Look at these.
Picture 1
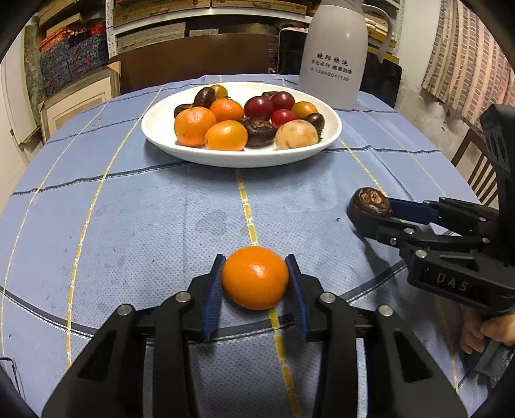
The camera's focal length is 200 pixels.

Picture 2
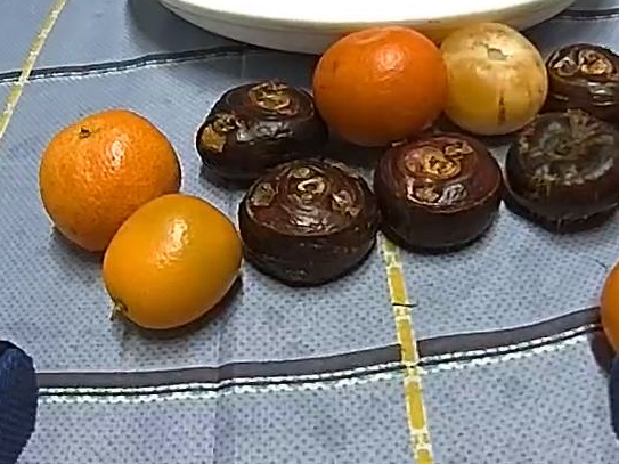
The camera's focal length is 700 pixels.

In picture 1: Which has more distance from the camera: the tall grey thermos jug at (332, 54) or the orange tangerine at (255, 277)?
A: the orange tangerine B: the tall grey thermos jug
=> B: the tall grey thermos jug
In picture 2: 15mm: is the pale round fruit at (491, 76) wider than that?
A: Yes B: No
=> A: Yes
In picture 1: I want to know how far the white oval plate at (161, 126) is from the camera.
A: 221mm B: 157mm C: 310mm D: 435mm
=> A: 221mm
